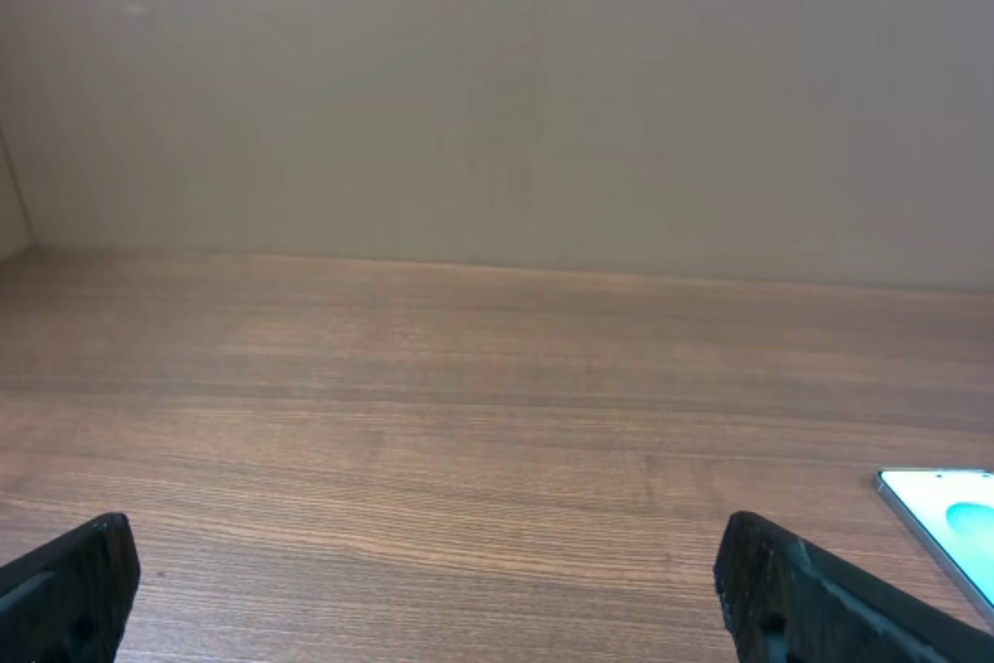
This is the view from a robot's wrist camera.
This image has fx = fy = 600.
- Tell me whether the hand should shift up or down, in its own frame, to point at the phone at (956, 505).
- down
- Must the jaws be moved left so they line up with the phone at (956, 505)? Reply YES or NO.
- NO
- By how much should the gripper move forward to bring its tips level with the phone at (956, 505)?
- 7.1 inches
